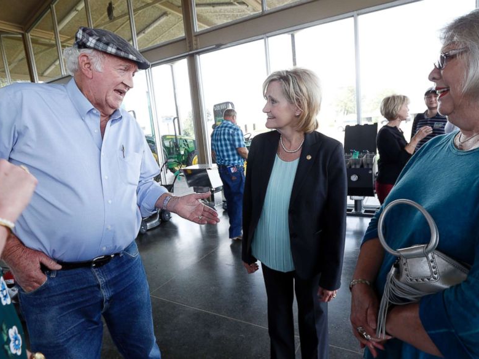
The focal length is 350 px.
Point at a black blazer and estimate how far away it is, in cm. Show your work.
Location: (304, 204)
Edge pixels: (278, 132), (327, 289)
Size in the image = sqrt((327 - 278)**2 + (289 - 132)**2) = 164 px
Real size ~ 59.7 cm
Depth = focal length * real size / size in the image = 350 * 59.7 / 164 = 127.4 cm
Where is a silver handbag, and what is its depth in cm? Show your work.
Location: (416, 269)
Edge pixels: (384, 337), (433, 219)
Size in the image = sqrt((433 - 384)**2 + (337 - 219)**2) = 128 px
Real size ~ 26.2 cm
Depth = focal length * real size / size in the image = 350 * 26.2 / 128 = 71.6 cm
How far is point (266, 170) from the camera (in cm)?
134.8
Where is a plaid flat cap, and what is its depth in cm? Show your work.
Location: (109, 45)
Edge pixels: (77, 32), (149, 62)
Size in the image = sqrt((149 - 77)**2 + (62 - 32)**2) = 78 px
Real size ~ 24.6 cm
Depth = focal length * real size / size in the image = 350 * 24.6 / 78 = 110.4 cm
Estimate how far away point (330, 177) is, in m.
1.272
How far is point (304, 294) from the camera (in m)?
1.316
